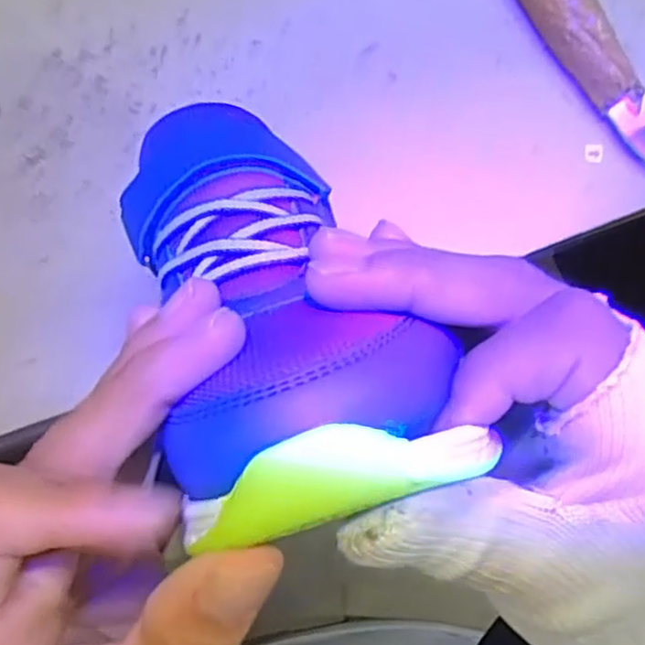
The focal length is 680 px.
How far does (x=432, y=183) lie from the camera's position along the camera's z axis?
1.230 ft

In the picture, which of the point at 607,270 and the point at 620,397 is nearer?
the point at 620,397

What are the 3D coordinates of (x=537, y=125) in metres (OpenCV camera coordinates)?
(0.121, -0.109, 0.372)

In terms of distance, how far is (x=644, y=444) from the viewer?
151mm

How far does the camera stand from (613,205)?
36.5 cm

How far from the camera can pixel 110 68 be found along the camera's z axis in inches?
14.76

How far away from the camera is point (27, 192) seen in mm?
368

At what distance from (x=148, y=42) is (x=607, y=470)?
0.33 meters

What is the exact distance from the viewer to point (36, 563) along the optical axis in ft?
0.56

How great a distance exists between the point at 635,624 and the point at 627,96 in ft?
0.94

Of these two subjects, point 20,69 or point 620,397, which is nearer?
point 620,397

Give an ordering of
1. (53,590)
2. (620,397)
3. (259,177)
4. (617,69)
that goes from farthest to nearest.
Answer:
(617,69), (259,177), (53,590), (620,397)

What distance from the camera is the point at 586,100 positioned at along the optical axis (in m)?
0.37

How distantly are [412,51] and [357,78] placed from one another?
0.03 meters

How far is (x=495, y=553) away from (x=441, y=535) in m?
0.02

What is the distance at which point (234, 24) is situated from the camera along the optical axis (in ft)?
1.23

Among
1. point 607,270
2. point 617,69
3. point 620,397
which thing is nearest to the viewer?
point 620,397

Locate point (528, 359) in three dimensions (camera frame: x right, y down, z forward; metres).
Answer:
(0.049, 0.009, 0.157)

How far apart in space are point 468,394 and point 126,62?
0.970 feet

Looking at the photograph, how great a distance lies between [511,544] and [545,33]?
301 millimetres

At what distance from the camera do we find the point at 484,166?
374 millimetres

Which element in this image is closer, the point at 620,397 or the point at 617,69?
the point at 620,397

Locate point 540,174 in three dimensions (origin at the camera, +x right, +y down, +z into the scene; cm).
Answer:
(12.3, -8.3, 37.2)
